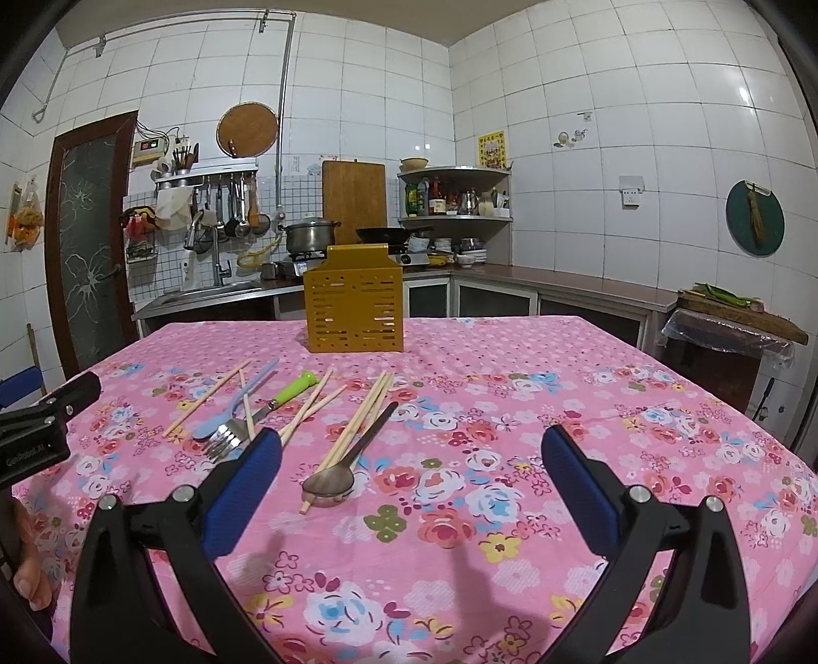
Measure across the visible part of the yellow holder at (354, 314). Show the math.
Real size ≈ 15.2 cm
Opposite edges: (304, 298), (403, 297)
Apparent size = sqrt((403 - 304)^2 + (298 - 297)^2) = 99 px
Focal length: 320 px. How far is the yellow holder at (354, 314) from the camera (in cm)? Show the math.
Distance = focal length * real size / apparent size = 320 * 15.2 / 99 = 49.1 cm
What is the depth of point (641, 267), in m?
1.250
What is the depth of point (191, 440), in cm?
24.3
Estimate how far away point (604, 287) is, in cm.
112.2
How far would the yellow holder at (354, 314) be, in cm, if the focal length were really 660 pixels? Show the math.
Distance = focal length * real size / apparent size = 660 * 15.2 / 99 = 101.3 cm
